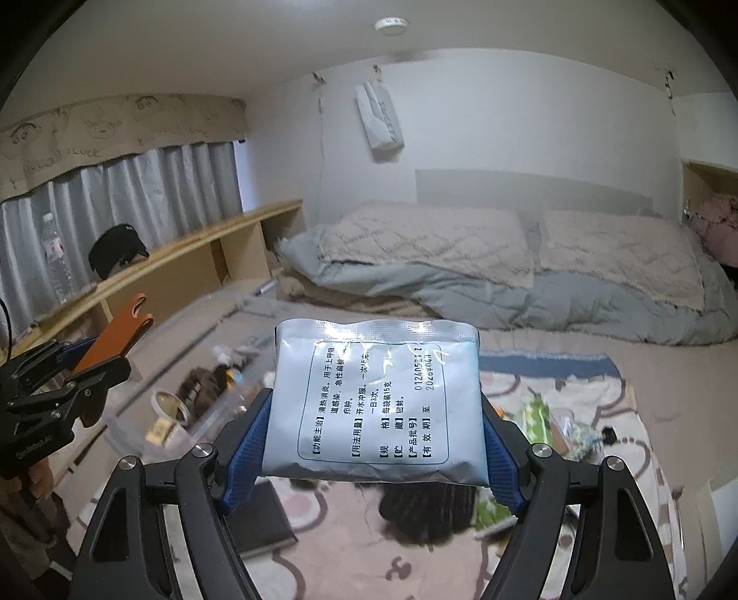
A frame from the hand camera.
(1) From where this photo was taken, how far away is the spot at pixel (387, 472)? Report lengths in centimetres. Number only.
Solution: 8.2
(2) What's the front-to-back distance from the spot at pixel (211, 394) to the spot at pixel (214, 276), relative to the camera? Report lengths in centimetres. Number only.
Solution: 69.2
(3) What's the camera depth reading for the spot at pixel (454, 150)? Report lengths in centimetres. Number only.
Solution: 99.6
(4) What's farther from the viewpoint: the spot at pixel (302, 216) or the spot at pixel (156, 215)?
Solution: spot at pixel (302, 216)
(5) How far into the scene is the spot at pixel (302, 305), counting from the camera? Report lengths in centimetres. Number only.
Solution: 98.3
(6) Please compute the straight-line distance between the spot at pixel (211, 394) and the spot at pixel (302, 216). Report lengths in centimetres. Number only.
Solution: 111.7
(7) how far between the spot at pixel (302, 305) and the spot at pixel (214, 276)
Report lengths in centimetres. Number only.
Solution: 49.7
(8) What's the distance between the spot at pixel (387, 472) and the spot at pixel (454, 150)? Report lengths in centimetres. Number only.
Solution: 122.2
